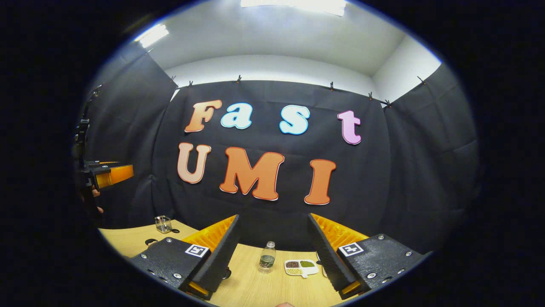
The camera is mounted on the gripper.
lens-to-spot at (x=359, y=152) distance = 26.7 inches
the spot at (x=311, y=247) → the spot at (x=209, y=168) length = 31.3 inches
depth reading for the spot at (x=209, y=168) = 29.8 inches
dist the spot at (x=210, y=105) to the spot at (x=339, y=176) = 36.7 inches
